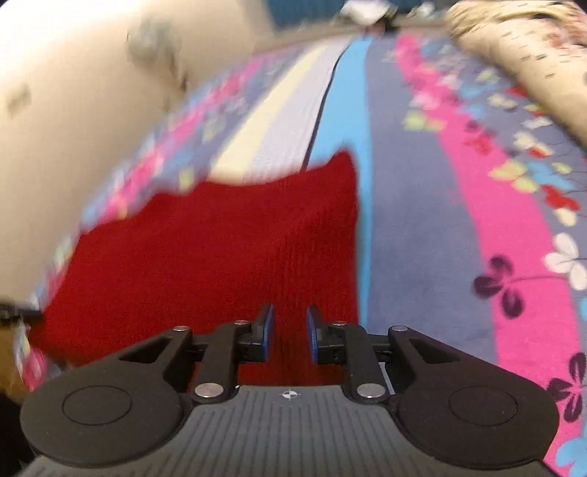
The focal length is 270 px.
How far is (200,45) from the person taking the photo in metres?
1.58

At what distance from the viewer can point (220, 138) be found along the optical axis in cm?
57.8

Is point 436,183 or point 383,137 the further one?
point 383,137

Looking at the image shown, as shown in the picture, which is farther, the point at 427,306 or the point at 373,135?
the point at 373,135

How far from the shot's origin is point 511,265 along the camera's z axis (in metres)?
0.20

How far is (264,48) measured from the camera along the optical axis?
1629 millimetres

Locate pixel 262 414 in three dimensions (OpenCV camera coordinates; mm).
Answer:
(-6, 35, 50)

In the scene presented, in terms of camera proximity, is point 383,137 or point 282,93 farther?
point 282,93

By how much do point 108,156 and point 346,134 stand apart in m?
1.59

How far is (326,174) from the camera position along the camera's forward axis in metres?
0.33

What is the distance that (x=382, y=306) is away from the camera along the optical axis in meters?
0.22

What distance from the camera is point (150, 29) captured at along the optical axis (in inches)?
48.81

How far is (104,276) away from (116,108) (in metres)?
1.66

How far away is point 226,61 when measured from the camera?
5.596ft

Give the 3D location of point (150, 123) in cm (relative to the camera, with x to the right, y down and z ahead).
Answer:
(-102.8, -90.3, 170.2)

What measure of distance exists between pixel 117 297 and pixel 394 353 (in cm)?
31.1

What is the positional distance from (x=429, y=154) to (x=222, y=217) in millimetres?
299
